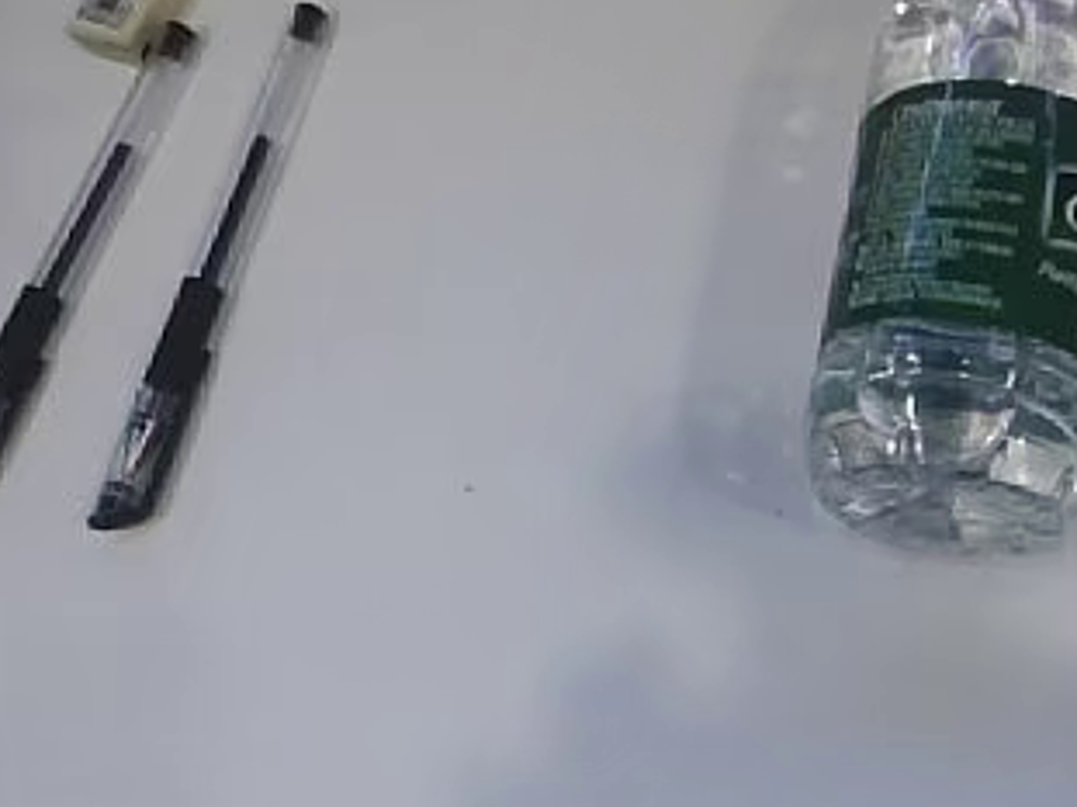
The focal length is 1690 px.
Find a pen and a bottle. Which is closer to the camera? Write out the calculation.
Pen: pixel (161, 413), depth ≈ 42.5 cm
Bottle: pixel (960, 379), depth ≈ 32.8 cm
Compare the depths: 32.8 < 42.5
Answer: bottle
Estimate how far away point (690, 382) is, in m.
0.402
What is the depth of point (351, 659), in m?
0.401
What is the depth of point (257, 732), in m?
0.400
